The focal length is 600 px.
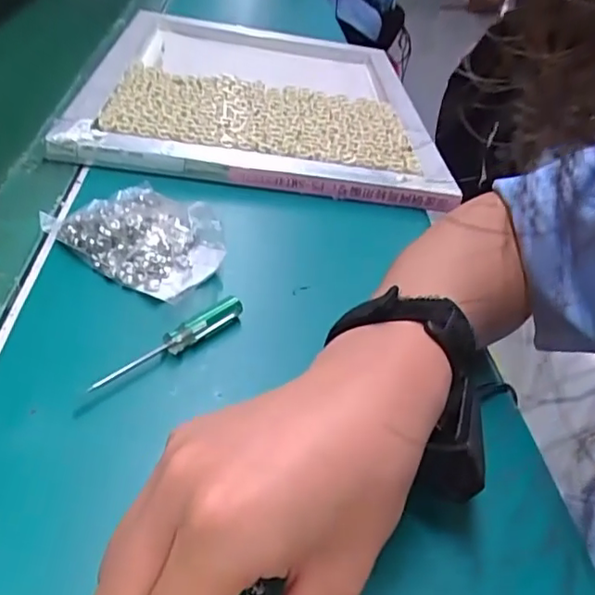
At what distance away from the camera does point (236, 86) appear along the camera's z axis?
0.642m

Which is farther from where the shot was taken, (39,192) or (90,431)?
(39,192)

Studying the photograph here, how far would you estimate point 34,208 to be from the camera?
447 mm

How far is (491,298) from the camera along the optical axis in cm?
36.8

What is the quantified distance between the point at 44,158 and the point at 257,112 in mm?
215

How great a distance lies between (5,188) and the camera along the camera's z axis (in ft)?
1.516

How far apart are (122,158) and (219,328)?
216 millimetres

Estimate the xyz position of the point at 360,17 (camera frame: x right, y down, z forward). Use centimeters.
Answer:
(16.2, -72.5, 154.4)

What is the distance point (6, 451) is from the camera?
11.40 inches

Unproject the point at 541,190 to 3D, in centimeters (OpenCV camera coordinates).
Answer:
(14.3, -6.3, 35.1)

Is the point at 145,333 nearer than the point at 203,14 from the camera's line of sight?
Yes

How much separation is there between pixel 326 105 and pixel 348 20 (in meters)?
1.023

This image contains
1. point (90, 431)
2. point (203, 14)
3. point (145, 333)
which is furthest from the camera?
point (203, 14)

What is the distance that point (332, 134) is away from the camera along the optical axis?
590mm

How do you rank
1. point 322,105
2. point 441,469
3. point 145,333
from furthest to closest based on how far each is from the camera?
1. point 322,105
2. point 145,333
3. point 441,469

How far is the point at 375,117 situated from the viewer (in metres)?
0.636

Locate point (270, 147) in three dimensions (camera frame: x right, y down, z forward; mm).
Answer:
(-25, -137, 546)

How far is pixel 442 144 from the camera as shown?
5.788 ft

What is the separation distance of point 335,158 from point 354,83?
41.5 centimetres

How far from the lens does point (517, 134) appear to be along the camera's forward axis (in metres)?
1.741

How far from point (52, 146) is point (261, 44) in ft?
1.441

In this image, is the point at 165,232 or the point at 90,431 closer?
the point at 90,431

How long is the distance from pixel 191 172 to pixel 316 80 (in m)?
0.455
